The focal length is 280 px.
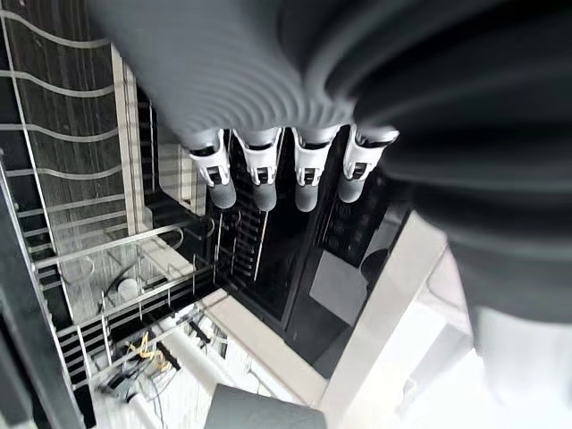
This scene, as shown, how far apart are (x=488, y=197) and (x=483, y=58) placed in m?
0.032

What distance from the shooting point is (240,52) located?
0.063m

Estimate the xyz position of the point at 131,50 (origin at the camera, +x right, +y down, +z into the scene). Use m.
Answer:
(-0.037, -0.041, 0.064)

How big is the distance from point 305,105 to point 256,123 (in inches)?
0.74

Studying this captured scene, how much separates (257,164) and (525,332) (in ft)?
0.533

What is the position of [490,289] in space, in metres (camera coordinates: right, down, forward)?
(0.073, 0.022, 0.103)

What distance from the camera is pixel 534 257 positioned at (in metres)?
0.077

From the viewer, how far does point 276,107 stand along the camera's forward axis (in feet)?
0.264

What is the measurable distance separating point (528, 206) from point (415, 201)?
0.084 feet

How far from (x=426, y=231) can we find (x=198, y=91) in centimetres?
25.0

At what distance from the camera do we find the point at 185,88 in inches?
2.97

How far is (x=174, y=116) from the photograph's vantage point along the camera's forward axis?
8.8cm

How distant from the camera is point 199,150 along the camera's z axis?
11.1 centimetres

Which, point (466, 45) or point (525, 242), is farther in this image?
point (525, 242)

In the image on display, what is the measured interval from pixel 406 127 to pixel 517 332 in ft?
0.454

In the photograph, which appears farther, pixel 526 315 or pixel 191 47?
pixel 526 315

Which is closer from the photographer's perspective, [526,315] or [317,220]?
[526,315]

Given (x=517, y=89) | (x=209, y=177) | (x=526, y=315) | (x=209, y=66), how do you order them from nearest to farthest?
(x=517, y=89), (x=209, y=66), (x=526, y=315), (x=209, y=177)

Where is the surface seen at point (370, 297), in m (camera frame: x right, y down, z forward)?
(0.095, 0.081, 0.340)

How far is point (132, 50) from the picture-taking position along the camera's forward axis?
0.064 m

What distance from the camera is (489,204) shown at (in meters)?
0.066

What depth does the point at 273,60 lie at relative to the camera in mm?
65

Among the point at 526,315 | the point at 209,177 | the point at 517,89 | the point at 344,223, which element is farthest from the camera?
the point at 344,223
